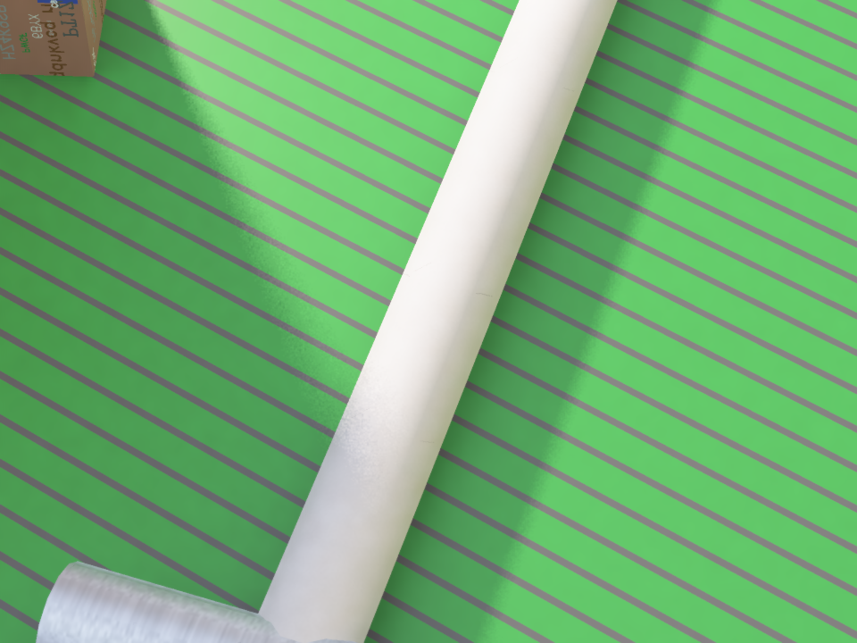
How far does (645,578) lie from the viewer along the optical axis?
0.598 m

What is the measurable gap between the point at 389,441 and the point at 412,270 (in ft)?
0.173

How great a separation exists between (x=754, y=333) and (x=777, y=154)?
6.0 centimetres

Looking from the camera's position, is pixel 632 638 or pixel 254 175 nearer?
pixel 632 638

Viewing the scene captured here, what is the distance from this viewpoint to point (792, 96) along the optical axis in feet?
2.253

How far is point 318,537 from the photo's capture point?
1.890ft

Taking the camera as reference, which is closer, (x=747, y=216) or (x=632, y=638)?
(x=632, y=638)

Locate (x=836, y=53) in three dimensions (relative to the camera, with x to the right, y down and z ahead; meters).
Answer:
(0.111, -0.073, 0.696)

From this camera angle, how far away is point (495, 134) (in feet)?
2.119

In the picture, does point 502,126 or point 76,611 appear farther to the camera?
point 502,126

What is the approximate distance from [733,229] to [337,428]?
0.126 metres

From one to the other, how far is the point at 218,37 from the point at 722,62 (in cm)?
13.8

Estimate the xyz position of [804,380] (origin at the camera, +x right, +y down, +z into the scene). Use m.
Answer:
(0.093, 0.015, 0.631)

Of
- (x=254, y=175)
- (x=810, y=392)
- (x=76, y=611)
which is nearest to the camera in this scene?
(x=76, y=611)

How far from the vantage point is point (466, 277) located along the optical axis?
620mm

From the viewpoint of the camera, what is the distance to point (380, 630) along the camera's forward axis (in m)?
0.590

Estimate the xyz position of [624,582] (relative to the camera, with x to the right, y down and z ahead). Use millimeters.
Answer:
(46, 61, 597)

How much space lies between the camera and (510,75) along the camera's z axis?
0.659 metres

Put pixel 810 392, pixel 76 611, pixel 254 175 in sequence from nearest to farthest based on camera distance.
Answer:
1. pixel 76 611
2. pixel 810 392
3. pixel 254 175

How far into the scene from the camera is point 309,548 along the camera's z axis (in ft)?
1.886

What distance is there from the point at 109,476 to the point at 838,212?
201 mm

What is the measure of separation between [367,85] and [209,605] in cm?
18.0

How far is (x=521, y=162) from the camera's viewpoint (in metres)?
0.643
